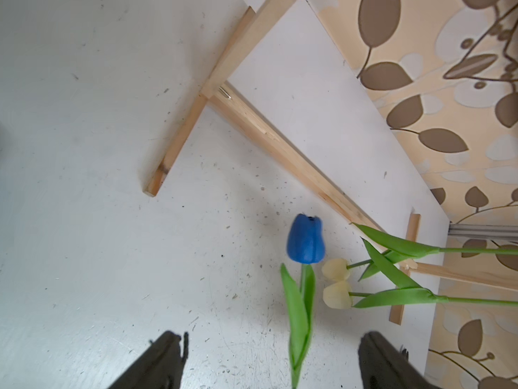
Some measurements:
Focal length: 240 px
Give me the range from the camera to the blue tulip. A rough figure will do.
227 millimeters
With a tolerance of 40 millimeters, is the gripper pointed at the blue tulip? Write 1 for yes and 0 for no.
0
